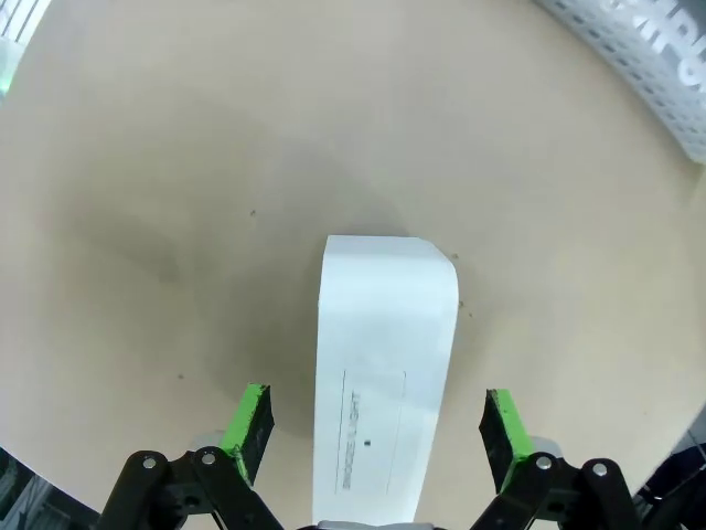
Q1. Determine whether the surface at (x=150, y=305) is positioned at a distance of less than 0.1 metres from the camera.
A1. no

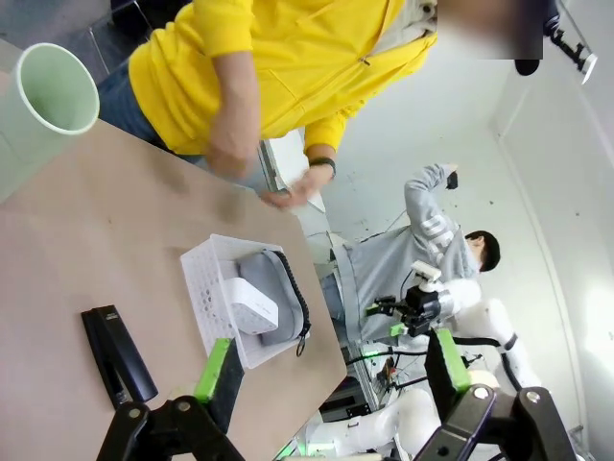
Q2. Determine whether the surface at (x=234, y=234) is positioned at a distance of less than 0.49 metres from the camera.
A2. no

